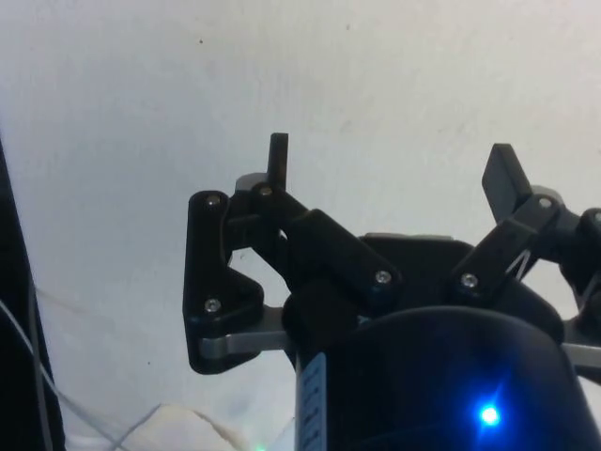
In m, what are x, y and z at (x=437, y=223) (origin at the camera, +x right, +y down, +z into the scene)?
(0.131, -0.012, 0.556)

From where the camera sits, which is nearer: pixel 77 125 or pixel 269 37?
pixel 269 37

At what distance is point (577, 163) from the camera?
513 millimetres

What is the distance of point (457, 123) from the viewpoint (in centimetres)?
49.3

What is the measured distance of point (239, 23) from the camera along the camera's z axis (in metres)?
0.448

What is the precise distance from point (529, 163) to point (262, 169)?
240 mm

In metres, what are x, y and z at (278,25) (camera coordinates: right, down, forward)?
(-0.019, -0.163, 0.447)

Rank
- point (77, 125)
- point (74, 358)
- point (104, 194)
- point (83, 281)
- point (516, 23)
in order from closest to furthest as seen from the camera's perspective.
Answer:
point (516, 23), point (77, 125), point (104, 194), point (83, 281), point (74, 358)

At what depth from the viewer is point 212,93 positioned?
482 mm

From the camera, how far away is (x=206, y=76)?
473 millimetres

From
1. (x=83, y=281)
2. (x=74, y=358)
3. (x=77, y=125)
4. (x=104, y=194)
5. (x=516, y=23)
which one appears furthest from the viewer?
(x=74, y=358)

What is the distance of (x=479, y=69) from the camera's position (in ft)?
1.523

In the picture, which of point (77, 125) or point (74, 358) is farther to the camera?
point (74, 358)

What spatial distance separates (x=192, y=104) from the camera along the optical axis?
48.8cm

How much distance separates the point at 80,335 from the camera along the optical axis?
666 millimetres

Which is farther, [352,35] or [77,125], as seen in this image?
[77,125]

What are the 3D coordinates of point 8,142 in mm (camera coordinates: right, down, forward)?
(-262, -83, 515)

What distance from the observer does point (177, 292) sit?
2.036ft

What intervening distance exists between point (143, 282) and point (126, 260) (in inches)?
1.27

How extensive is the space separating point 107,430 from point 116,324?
0.211m

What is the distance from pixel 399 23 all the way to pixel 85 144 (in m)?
0.289

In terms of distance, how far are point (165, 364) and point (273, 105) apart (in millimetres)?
363

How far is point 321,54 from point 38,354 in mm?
489
